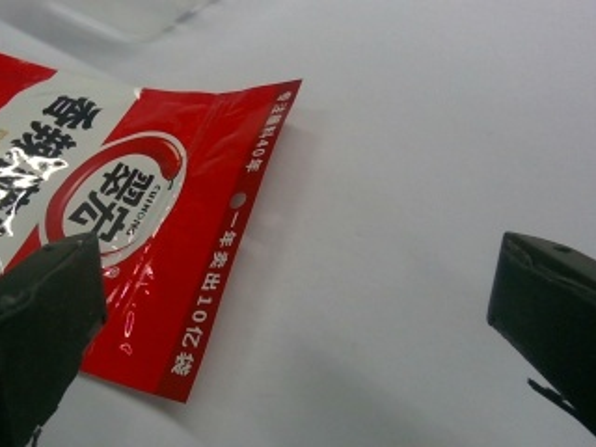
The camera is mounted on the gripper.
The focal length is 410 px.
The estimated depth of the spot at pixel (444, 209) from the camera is 19.7 centimetres.
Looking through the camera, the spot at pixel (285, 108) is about 19.5 centimetres away.
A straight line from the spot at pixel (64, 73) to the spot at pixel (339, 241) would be 20.2 centimetres long.
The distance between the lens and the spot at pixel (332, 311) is 16.4 centimetres.
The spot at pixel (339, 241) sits 18.4 centimetres from the camera.
